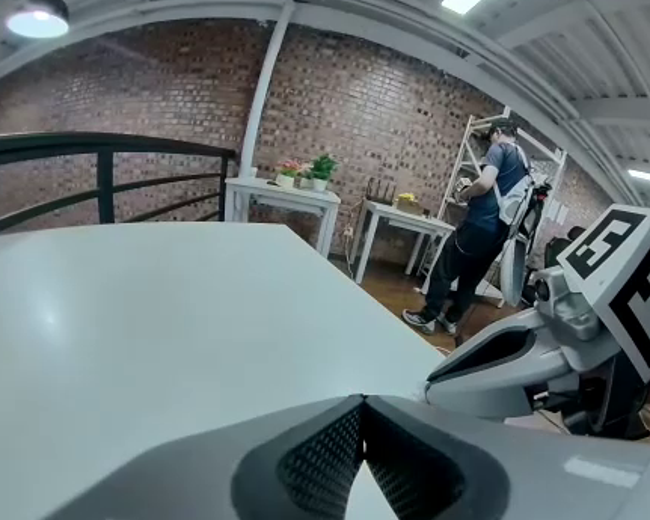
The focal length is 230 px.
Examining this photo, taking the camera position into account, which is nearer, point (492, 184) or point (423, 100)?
point (492, 184)

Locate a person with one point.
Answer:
[481, 231]

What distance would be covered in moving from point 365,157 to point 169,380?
2.449 meters

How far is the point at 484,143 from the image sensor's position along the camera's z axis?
7.027ft

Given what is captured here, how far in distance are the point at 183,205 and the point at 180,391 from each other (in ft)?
5.495

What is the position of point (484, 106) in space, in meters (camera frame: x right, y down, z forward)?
(1.743, -1.869, 2.023)

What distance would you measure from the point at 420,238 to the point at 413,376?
257.8 cm

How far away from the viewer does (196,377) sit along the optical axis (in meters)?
0.156

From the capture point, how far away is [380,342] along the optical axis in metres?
0.230

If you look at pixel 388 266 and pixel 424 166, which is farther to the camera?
pixel 388 266

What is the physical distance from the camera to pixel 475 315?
195.6 centimetres

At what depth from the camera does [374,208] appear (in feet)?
6.347

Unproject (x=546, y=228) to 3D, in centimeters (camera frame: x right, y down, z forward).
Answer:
(341.1, -62.2, 258.3)

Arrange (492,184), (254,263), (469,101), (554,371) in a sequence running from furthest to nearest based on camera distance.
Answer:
(469,101) → (492,184) → (254,263) → (554,371)

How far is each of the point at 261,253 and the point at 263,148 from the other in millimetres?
2151

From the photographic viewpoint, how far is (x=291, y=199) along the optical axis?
159.5cm

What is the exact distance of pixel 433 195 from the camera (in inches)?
94.61

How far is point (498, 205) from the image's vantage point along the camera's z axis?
1.177 m

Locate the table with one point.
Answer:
(109, 327)
